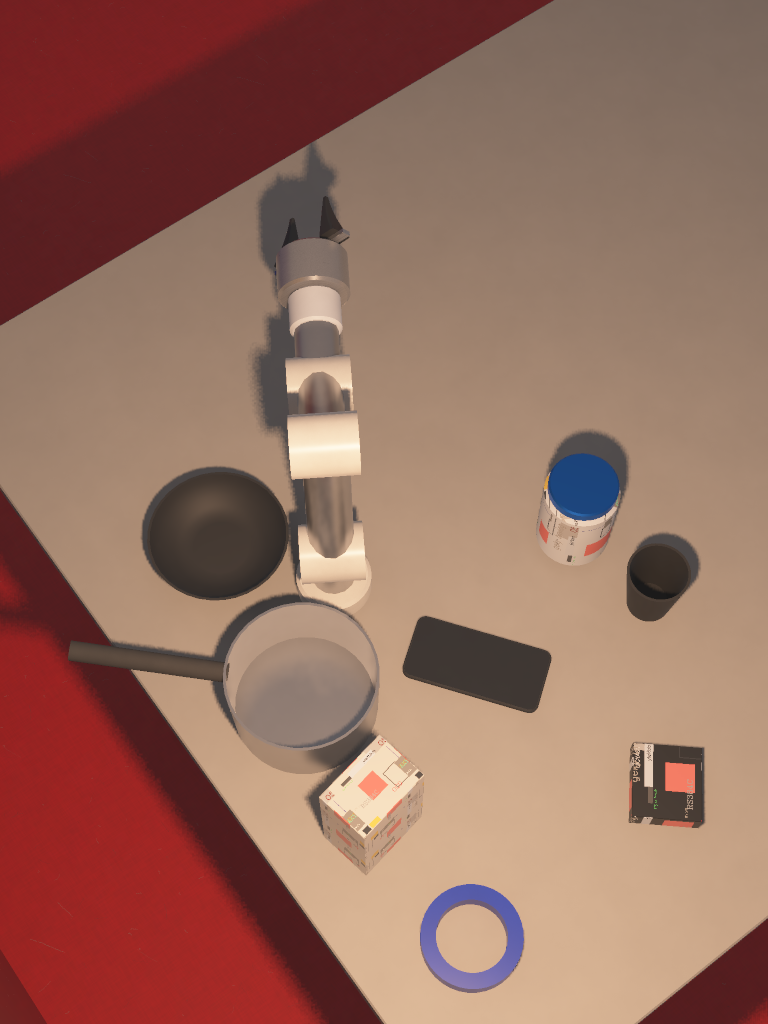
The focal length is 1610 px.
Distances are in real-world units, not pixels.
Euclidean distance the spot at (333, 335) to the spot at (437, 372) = 0.24 meters
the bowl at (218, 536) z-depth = 1.92 meters
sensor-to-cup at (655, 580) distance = 1.88 meters
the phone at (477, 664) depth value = 1.84 meters
